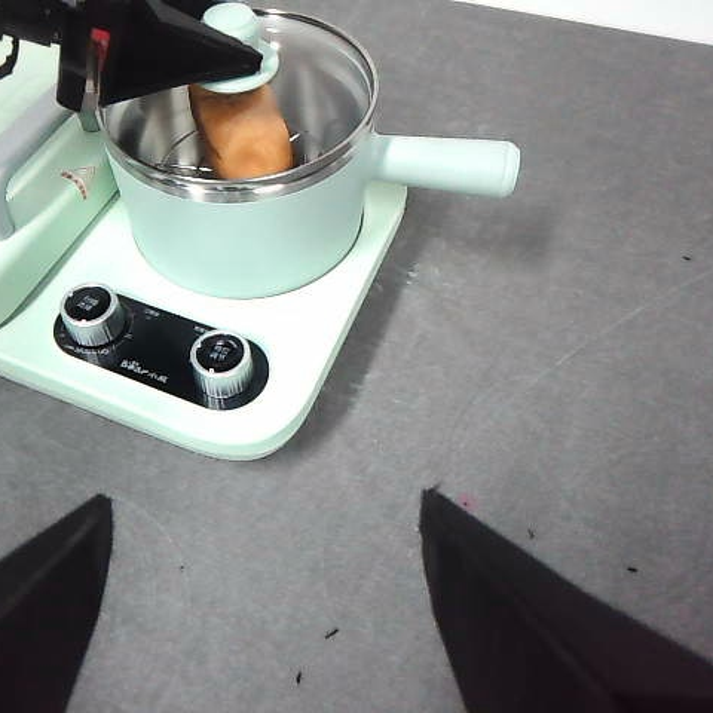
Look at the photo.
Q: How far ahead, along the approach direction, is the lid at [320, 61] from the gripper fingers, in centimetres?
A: About 34.1 centimetres.
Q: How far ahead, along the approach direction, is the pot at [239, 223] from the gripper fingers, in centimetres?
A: About 25.3 centimetres.
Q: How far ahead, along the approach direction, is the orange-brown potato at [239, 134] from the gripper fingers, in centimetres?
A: About 29.3 centimetres.
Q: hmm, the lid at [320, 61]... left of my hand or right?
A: Right.
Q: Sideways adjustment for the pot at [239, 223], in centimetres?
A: Left: 1.3 centimetres.
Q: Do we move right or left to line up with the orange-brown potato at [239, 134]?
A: Left.
